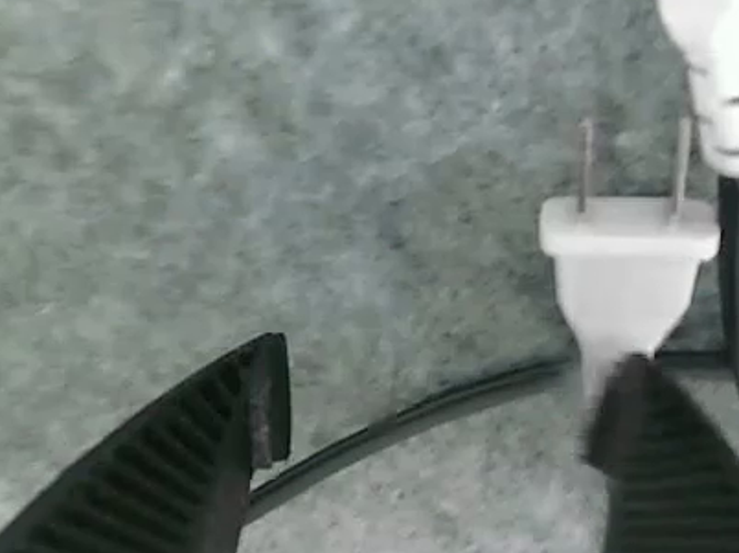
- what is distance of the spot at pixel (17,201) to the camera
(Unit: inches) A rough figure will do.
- about 6 inches
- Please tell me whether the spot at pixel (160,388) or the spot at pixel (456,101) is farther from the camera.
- the spot at pixel (160,388)
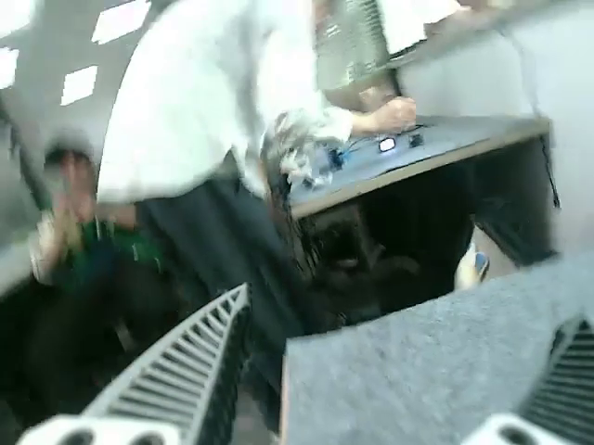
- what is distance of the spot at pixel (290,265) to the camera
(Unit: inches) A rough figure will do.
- about 32 inches
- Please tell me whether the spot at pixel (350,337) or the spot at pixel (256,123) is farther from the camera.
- the spot at pixel (256,123)
